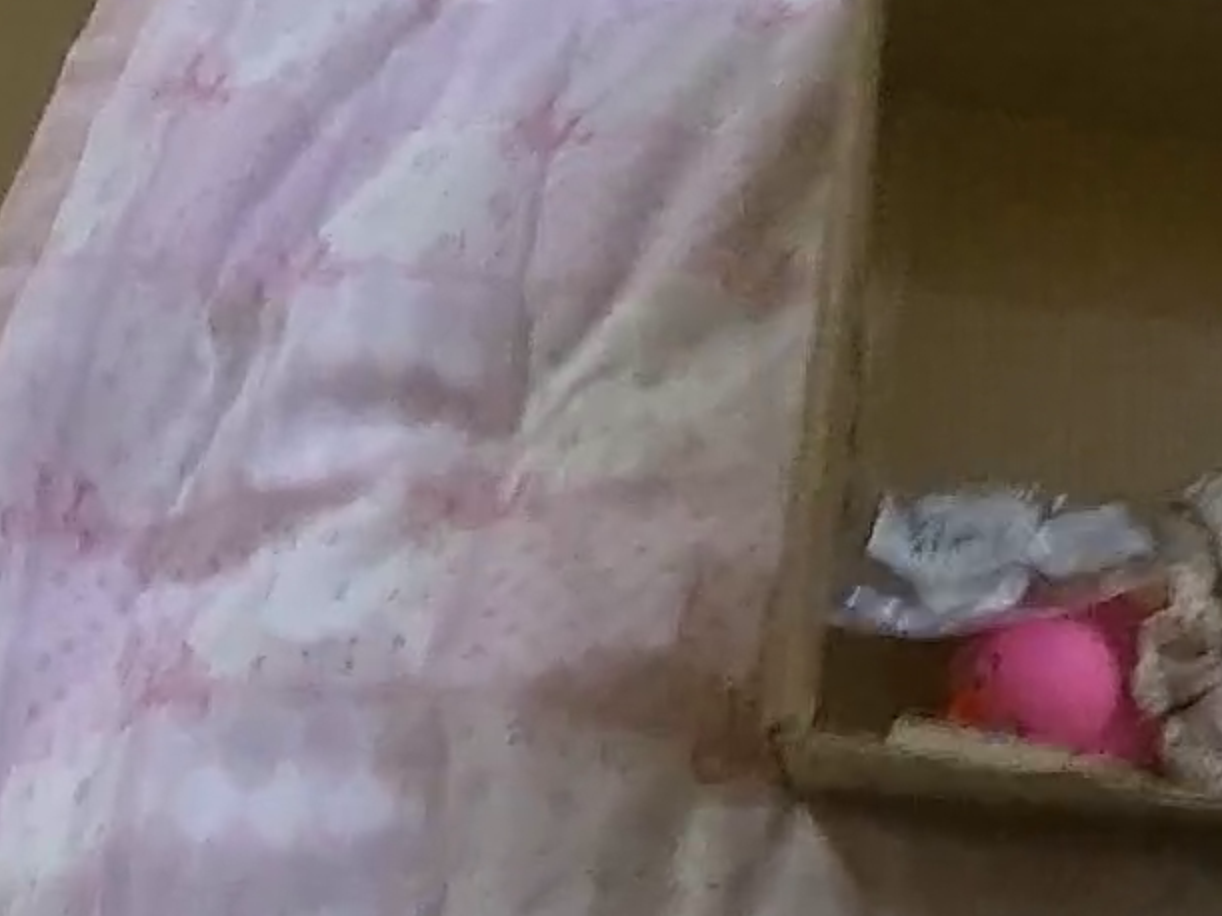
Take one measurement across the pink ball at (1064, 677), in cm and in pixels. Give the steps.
Actual size: about 3.4 cm
Edges: (955, 657), (1128, 689)
Size in the image = sqrt((1128 - 955)^2 + (689 - 657)^2) = 176 px
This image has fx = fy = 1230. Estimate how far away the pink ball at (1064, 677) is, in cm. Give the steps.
Distance from the camera = focal length * actual size / size in the image = 1230 * 3.4 / 176 = 23.8 cm
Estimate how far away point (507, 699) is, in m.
0.241
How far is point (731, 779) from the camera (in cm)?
24.7
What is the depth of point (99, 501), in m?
0.285
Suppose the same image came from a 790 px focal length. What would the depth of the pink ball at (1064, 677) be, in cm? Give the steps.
Distance from the camera = focal length * actual size / size in the image = 790 * 3.4 / 176 = 15.3 cm
